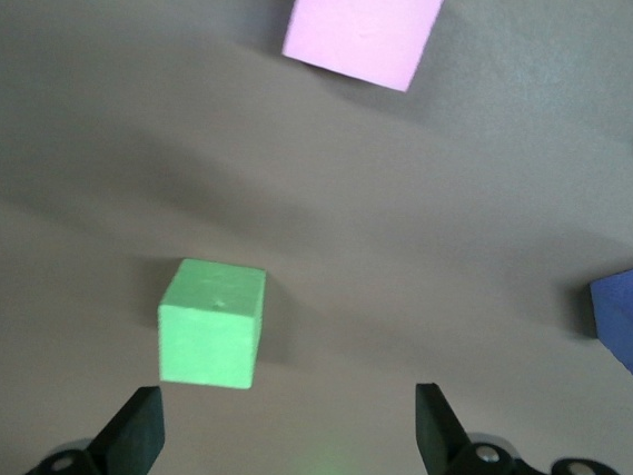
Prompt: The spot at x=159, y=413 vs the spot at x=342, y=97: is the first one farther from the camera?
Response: No.

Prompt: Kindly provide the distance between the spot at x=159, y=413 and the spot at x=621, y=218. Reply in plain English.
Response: Just about 12.8 in.

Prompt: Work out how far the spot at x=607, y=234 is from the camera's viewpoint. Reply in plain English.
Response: Looks like 12.2 in.

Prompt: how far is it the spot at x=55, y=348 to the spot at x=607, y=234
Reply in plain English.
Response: approx 17.0 in

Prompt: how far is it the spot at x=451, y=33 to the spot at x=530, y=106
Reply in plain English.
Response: 2.8 in

